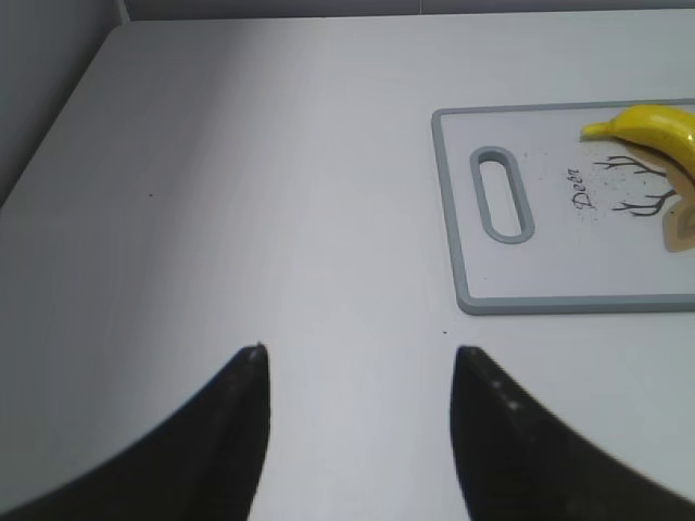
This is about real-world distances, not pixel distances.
The distance separating point [480, 161] and point [122, 225] is roughly 318 millimetres.
As the crow flies, point [64, 504] to the board located at [542, 272] is 379 millimetres.
Taking point [154, 350] as the reference, point [480, 161] is farther away by 99 millimetres.
Of the pair the board located at [542, 272] and point [505, 145], the one farther out is point [505, 145].
